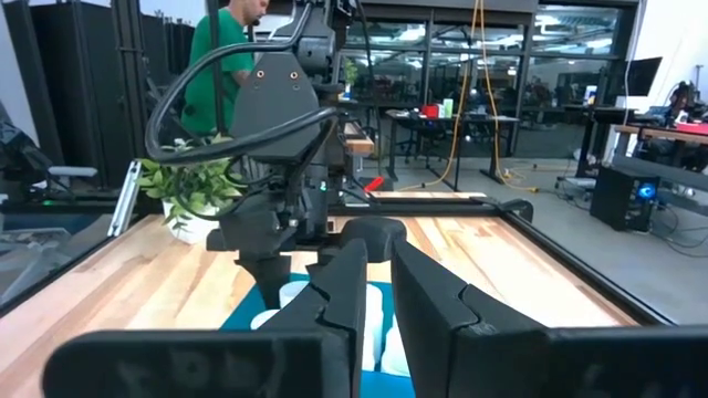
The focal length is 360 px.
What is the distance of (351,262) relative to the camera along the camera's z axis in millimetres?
87

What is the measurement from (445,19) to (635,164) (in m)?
2.44

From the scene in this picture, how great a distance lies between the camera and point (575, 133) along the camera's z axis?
450.4 cm

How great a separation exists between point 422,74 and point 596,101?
183.6 centimetres

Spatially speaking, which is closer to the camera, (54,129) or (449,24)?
(54,129)

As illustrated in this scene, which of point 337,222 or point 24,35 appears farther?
point 24,35

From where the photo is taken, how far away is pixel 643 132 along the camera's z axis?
2733mm

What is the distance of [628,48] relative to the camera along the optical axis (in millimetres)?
4009

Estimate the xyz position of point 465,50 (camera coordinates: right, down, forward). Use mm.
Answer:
(1320, -1709, 4152)

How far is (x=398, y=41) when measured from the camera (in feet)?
13.72

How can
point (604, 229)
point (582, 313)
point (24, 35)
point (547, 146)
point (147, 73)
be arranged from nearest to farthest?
point (582, 313) → point (147, 73) → point (604, 229) → point (24, 35) → point (547, 146)

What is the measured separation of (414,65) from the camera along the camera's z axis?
424.1 centimetres

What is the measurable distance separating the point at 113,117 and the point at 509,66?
4.25 metres

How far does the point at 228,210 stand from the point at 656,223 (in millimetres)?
3631

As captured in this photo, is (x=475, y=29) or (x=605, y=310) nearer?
(x=605, y=310)

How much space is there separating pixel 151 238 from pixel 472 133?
4.22 m

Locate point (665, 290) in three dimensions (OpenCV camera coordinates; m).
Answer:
(1.710, 0.504, 1.938)

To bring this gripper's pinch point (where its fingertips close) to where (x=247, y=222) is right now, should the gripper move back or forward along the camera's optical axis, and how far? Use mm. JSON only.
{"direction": "forward", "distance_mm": 199}

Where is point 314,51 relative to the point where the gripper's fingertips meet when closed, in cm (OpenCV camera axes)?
(-4.0, -13.5, 17.7)

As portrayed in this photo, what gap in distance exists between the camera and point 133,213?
0.68 metres

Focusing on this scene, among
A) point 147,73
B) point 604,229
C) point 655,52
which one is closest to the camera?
point 147,73

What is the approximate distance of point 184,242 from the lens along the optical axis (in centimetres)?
58.8

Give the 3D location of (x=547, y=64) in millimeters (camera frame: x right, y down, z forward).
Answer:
(2350, -1598, 4287)

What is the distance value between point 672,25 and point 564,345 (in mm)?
4970

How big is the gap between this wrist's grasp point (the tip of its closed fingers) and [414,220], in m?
0.63

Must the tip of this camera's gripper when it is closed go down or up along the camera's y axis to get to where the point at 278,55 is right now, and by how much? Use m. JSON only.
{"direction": "up", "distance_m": 0.114}

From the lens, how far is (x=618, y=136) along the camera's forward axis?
339.3 cm
